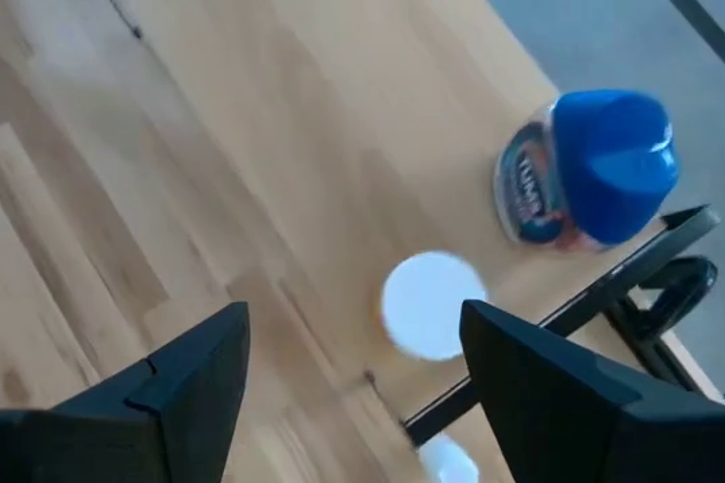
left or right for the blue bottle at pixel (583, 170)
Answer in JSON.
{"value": "right"}
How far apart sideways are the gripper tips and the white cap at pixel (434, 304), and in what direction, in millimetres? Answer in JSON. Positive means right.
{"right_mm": 38}
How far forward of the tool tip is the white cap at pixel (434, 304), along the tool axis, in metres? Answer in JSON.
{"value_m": 0.070}
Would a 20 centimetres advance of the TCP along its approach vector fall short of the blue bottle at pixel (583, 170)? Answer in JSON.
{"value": false}
